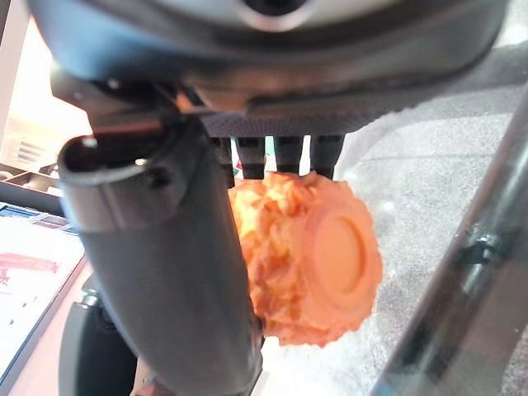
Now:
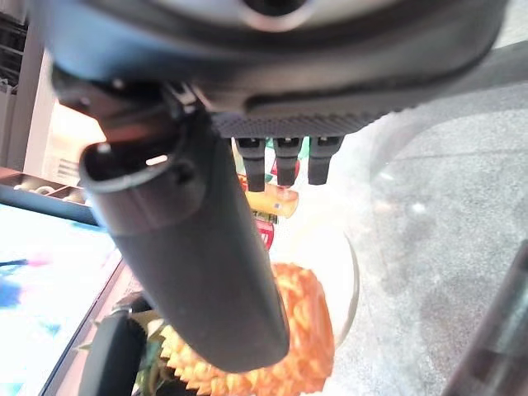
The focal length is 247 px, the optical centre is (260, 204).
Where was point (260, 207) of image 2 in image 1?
hidden
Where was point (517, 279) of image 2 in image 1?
[445, 272]
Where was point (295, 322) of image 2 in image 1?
hidden
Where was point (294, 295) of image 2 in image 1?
hidden
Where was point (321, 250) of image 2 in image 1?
hidden
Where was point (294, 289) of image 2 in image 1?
hidden
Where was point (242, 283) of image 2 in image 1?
on the gripper
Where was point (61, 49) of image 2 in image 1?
on the gripper
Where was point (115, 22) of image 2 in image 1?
on the gripper
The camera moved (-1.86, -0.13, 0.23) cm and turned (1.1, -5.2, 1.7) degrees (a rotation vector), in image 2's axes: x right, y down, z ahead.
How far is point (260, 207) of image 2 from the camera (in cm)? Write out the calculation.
Same point in image 1: hidden, so can't triangulate
Depth by eye ≈ 46.8 cm
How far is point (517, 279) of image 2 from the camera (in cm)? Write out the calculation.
Same point in image 1: (445, 272)
Lens distortion: too large to triangulate
Depth by eye ≈ 14.1 cm
